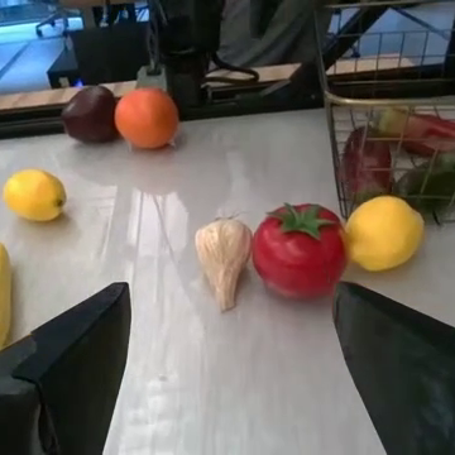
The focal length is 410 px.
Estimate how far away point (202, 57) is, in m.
0.521
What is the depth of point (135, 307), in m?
0.320
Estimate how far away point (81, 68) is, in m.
1.604
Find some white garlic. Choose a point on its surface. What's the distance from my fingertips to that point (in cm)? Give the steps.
Where the fingertips would meet: pixel (231, 303), depth ≈ 11.0 cm
White garlic: pixel (225, 257), depth ≈ 30.7 cm
Ahead = object depth - fingertip depth = 30.7 - 11.0 = 19.7 cm
Right of the fingertips ≈ 1.4 cm
Down from the fingertips ≈ 0.0 cm
Total distance = √(ahead² + right² + down²) = √(19.7² + 1.4² + 0.0²) = 19.7 cm
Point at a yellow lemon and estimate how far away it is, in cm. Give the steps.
Location: (386, 233)
Edge pixels: (384, 195), (384, 271)
Size in the image = 271 - 195 = 76 px
Physical size ≈ 5.8 cm
Distance = focal length × physical size / size in the image = 410 × 5.8 / 76 = 31.3 cm
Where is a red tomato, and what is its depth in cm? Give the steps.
Location: (300, 248)
Edge pixels: (252, 251), (346, 251)
Size in the image = 346 - 252 = 94 px
Physical size ≈ 6.4 cm
Distance = focal length × physical size / size in the image = 410 × 6.4 / 94 = 27.9 cm
